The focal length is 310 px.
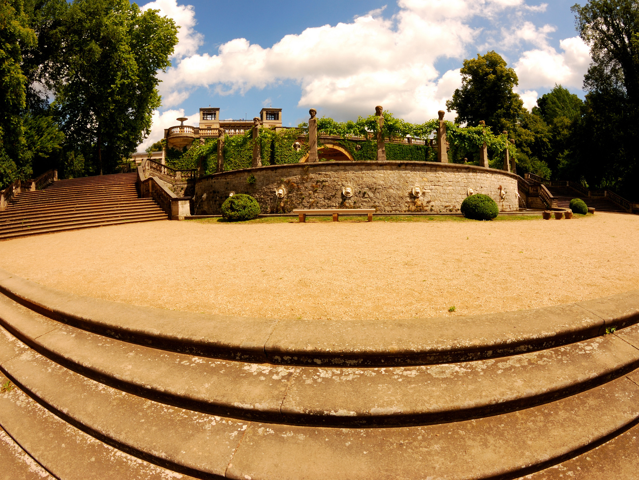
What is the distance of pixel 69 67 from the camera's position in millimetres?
23501

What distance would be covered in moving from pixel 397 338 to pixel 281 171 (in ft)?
49.6

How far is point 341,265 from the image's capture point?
18.5 ft

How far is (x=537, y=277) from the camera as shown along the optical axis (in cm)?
463

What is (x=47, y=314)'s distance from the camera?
3.77 m

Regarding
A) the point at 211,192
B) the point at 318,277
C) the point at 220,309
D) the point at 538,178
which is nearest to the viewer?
the point at 220,309

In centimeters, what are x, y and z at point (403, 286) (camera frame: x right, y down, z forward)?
(118, 65, 432)

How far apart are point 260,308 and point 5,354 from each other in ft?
8.69

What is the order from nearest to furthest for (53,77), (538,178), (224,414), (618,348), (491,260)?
1. (224,414)
2. (618,348)
3. (491,260)
4. (53,77)
5. (538,178)

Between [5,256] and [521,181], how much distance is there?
31.6 meters

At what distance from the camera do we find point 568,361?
2.41 metres

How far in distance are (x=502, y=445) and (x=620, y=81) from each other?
33619mm

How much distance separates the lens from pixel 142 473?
73.7 inches

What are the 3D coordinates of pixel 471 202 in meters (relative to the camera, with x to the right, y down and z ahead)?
(7.11, -1.72, 14.28)

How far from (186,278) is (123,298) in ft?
3.26

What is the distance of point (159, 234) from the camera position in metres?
10.7

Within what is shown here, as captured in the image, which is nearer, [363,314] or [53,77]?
[363,314]

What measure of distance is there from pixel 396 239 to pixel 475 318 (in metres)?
5.73

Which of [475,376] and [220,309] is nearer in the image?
[475,376]

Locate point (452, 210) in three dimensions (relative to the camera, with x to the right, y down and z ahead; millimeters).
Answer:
(7364, -1623, 16929)

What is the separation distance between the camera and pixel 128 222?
1515cm

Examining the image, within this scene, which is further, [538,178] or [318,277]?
[538,178]

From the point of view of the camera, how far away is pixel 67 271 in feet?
19.3
